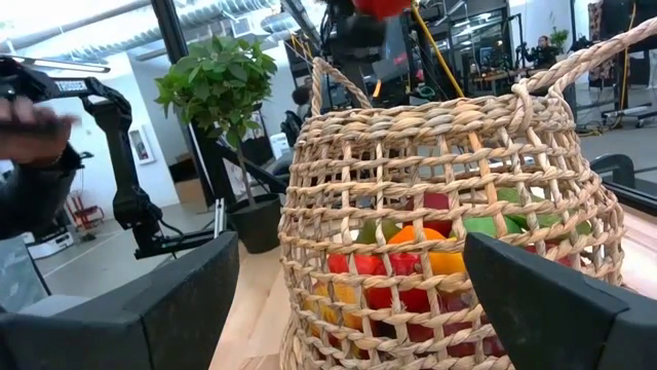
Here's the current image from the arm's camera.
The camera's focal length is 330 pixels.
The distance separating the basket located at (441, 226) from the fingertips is 14.3 cm.
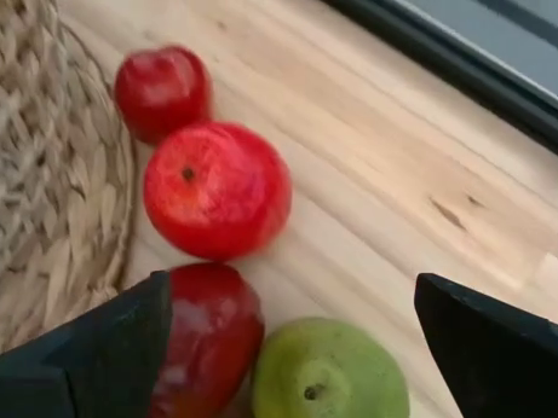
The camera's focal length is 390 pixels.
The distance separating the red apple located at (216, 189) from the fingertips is 9.5 cm.
